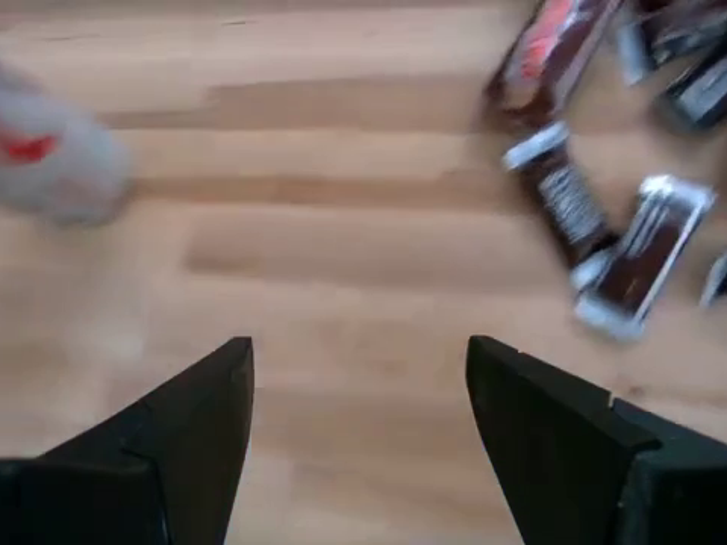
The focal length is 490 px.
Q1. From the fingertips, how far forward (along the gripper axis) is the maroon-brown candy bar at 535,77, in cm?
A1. 16.2cm along the approach axis.

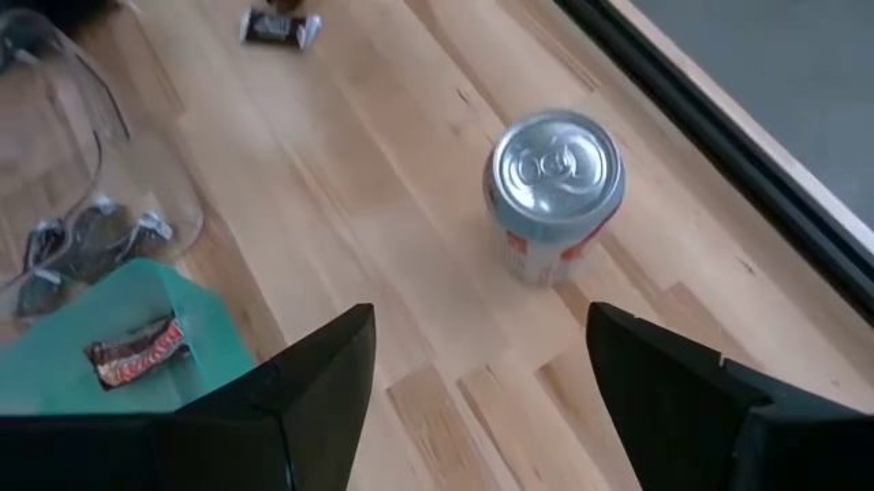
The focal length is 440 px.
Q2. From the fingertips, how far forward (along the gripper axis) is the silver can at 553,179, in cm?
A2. 9.3cm along the approach axis.

